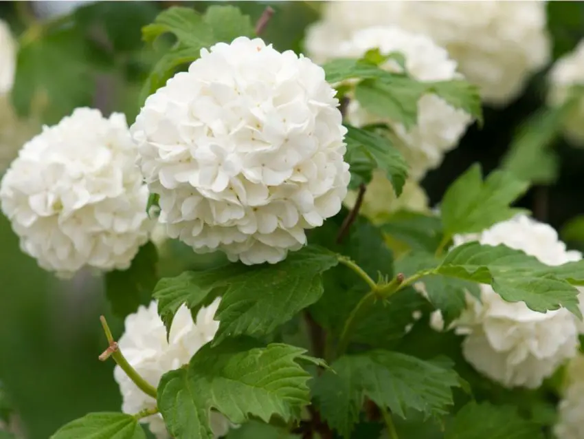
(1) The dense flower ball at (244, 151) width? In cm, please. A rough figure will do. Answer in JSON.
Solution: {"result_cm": 7}
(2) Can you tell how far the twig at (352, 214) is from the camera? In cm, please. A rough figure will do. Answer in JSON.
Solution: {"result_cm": 45}
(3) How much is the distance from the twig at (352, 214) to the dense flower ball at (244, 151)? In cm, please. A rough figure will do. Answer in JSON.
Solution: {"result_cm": 9}
